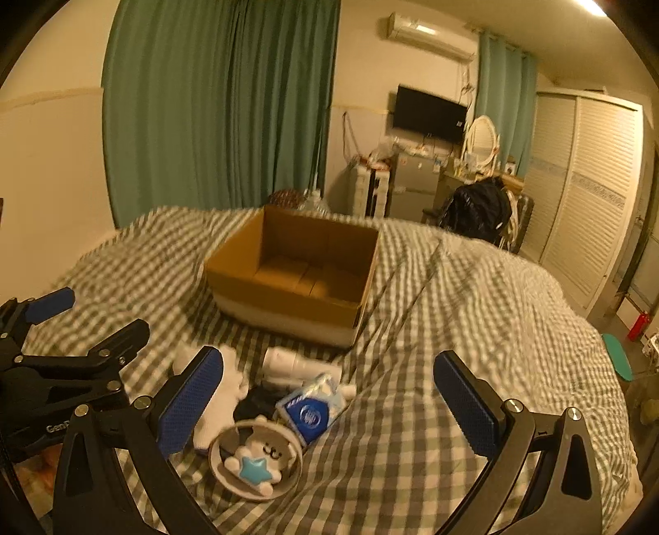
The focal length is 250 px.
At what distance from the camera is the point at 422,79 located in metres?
1.727

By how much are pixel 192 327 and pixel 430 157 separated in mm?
2096

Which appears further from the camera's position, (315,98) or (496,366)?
(315,98)

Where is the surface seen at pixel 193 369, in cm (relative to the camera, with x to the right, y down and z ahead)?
(-5.0, 3.5, 8.0)

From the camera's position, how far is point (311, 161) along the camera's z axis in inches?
88.59

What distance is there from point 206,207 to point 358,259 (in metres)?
1.702

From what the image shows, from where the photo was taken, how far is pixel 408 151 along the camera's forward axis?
1.864 meters

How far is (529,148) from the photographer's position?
6.374 feet

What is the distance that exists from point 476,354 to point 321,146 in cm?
230.2

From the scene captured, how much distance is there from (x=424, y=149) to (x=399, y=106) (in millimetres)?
483

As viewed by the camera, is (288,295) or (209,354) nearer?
(209,354)

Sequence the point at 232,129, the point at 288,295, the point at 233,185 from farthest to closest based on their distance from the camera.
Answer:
the point at 233,185, the point at 232,129, the point at 288,295

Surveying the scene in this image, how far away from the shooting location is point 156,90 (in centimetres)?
76.6

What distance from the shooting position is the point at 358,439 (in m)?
0.189

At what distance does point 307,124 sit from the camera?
2.049 m

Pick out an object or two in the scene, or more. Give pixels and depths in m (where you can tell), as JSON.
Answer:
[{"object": "open empty cardboard box", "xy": [296, 267], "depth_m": 0.495}, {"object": "blue star", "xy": [255, 472], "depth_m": 0.167}, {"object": "white tube", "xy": [296, 362], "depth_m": 0.299}, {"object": "white sock", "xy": [223, 395], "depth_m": 0.222}, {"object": "wardrobe", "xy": [588, 206]}, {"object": "blue tissue pack", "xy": [311, 411], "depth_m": 0.234}]

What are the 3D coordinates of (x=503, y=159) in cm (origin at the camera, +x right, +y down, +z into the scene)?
(185.9, -124.7, 203.5)

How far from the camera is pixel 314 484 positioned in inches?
6.51
